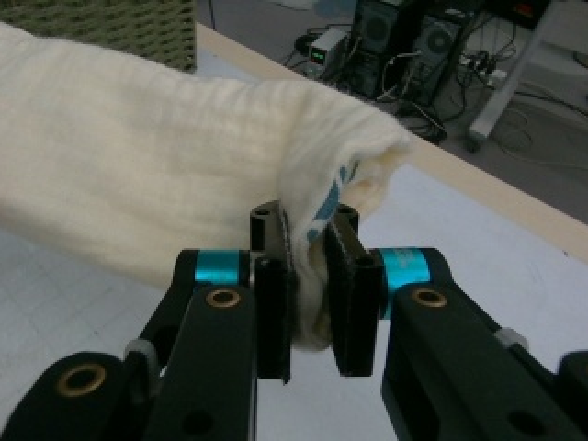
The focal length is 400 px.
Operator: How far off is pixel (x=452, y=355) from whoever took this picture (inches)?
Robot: Close to 2.3 inches.
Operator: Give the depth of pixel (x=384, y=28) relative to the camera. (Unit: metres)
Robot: Depth: 1.476 metres.
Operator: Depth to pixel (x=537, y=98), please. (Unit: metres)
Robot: Around 1.836 metres.
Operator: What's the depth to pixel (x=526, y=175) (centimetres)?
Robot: I'd say 147.3 centimetres.
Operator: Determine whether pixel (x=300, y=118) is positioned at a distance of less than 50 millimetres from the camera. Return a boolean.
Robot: False
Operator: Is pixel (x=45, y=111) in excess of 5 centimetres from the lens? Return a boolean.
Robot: True
